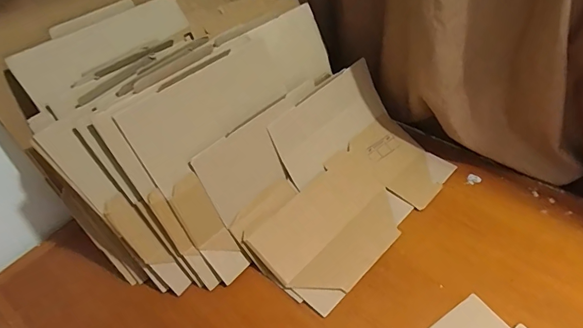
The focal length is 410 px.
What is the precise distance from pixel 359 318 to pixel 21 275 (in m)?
0.541

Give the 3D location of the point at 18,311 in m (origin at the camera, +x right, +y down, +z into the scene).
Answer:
(-0.417, 0.226, 0.635)

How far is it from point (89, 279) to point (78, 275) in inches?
0.79

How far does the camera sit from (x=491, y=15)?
0.638m

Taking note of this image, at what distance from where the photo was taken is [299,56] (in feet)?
2.316

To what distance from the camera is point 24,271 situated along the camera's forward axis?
673mm

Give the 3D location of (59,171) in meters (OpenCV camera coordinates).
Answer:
(-0.309, 0.010, 0.555)

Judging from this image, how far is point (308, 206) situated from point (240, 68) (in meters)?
0.253

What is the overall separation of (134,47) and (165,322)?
16.77 inches

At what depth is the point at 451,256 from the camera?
2.168 ft

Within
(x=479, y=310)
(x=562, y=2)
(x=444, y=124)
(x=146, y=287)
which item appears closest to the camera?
(x=562, y=2)

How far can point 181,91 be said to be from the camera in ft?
1.923

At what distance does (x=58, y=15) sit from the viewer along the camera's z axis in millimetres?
586

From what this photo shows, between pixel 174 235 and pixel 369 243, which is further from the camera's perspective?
pixel 369 243

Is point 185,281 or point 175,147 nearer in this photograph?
point 175,147

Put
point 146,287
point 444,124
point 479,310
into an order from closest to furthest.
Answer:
point 479,310
point 146,287
point 444,124

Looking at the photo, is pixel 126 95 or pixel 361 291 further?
pixel 361 291

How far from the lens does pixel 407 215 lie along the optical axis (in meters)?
0.721

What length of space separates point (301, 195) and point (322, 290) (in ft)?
0.538

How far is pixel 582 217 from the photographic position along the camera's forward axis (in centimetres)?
69.1

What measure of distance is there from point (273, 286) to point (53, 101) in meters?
0.411

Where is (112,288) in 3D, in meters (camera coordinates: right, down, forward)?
(-0.282, 0.196, 0.650)

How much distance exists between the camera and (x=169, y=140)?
0.577m
